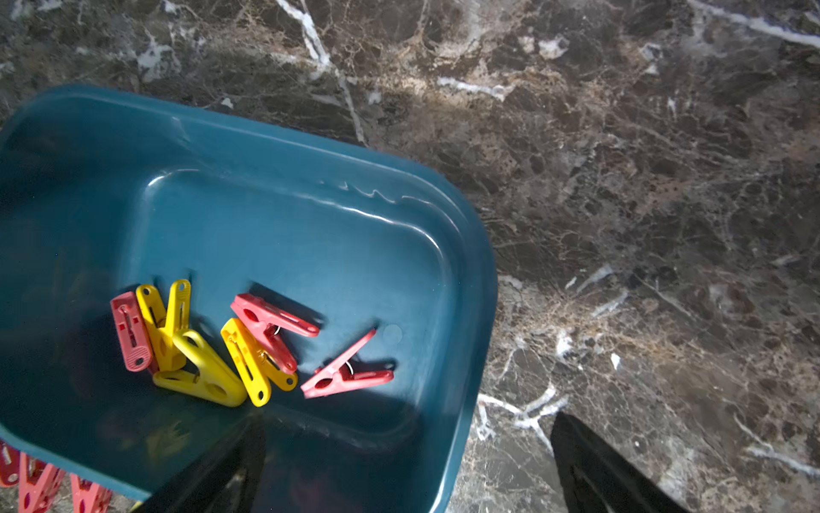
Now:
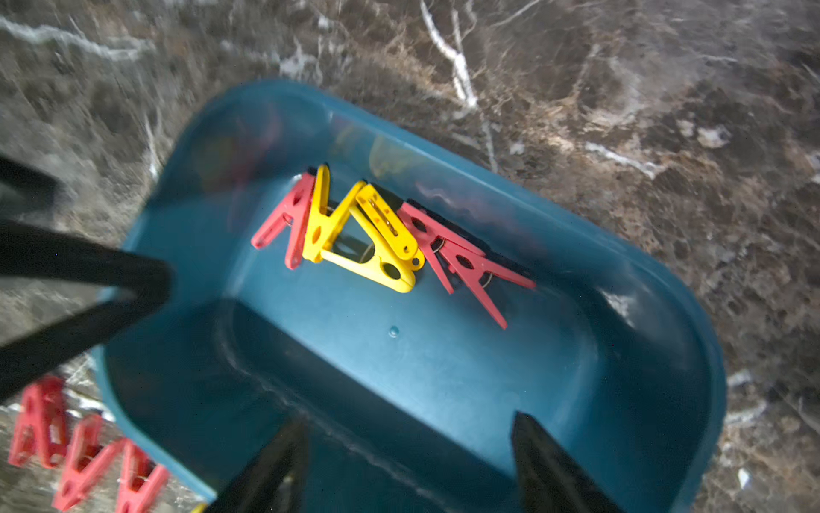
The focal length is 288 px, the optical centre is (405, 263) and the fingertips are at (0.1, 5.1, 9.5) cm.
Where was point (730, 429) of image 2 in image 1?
[600, 320]
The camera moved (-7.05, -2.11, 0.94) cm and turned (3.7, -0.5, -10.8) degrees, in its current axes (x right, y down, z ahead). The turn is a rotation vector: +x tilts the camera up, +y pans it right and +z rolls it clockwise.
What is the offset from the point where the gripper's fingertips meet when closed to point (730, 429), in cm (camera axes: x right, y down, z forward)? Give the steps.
Same point in image 1: (600, 320)
Lens distortion: small
With the camera's turn undone = (600, 320) rotated by (-3.7, 0.5, 10.8) degrees = (591, 377)
Shift in x = 591 - 730 = -139 px
Pixels from centre = 591 - 405 = 186 px
Depth = (focal length * move right - pixels from centre * move ahead) / shift = (288 * (-7.05) - 186 * 0.94) / (-139) = (-2030.4 - 174.84) / (-139) = -2205.24 / (-139) = 15.9 cm
Right of the camera ≈ 18.1 cm
Down from the camera ≈ 8.6 cm
From the fingertips = (right, down, depth) - fingertips = (18.1, 8.6, 15.9) - (0.1, 5.1, 9.5) = (18.0, 3.5, 6.4) cm
Between the fingers? no
